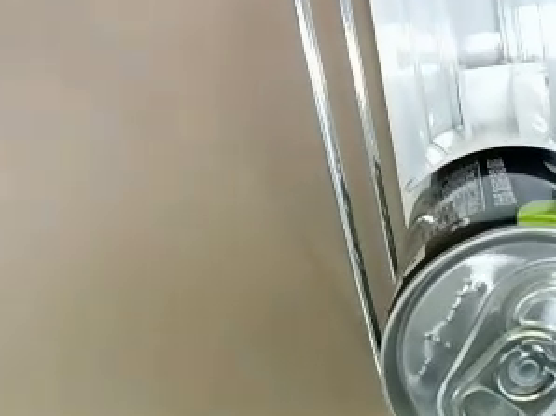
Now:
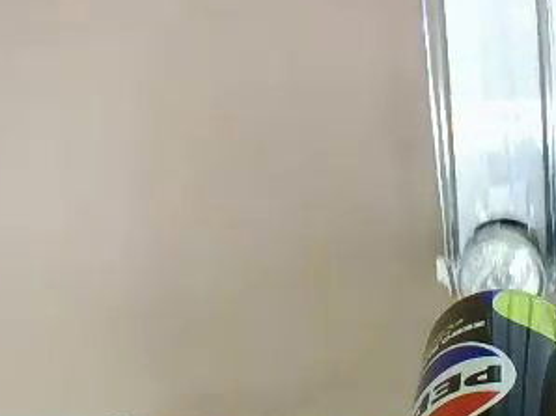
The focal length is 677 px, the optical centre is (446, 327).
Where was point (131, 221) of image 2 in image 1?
out of view
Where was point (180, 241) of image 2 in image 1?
out of view
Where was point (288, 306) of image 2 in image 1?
out of view
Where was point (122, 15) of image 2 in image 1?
out of view
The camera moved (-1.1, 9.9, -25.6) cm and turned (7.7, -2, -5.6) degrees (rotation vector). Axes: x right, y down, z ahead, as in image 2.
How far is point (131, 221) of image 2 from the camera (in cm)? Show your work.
Match in image 1: out of view, so can't triangulate
Depth ≈ 52.1 cm
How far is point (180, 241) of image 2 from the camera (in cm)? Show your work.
Match in image 1: out of view, so can't triangulate
Depth ≈ 52.3 cm
